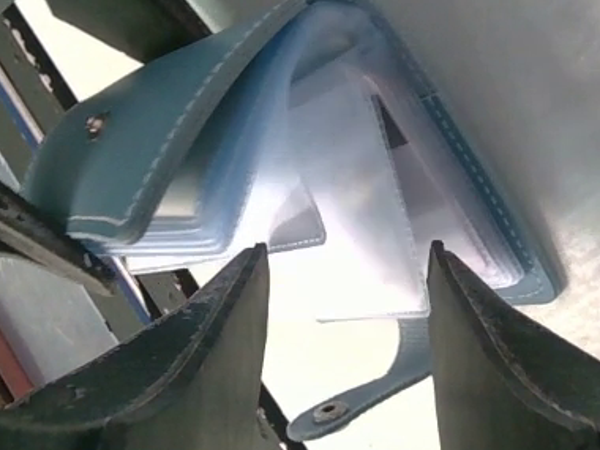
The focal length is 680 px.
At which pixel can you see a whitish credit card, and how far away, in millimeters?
[365,199], 161 millimeters

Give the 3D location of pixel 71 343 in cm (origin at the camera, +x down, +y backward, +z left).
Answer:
(8.6, -52.1, 16.7)

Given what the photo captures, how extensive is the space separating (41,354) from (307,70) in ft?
1.765

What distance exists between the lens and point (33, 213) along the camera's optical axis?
16.3 cm

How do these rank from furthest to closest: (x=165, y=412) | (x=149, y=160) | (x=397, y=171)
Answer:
(x=397, y=171)
(x=149, y=160)
(x=165, y=412)

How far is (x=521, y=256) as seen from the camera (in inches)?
6.31

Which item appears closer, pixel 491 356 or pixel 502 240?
pixel 491 356

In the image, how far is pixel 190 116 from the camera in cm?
14.1

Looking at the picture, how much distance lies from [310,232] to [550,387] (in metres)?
0.104

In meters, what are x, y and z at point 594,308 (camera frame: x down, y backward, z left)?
(0.019, -0.154, -0.068)

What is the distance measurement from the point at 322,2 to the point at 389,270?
67 millimetres

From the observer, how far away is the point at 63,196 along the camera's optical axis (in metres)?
0.167

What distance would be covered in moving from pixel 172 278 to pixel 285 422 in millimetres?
85

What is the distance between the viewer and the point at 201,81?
0.469 feet

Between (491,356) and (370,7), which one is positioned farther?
(370,7)

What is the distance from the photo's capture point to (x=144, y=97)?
6.25 inches

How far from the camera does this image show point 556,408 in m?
0.067

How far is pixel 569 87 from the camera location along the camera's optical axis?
0.134 m
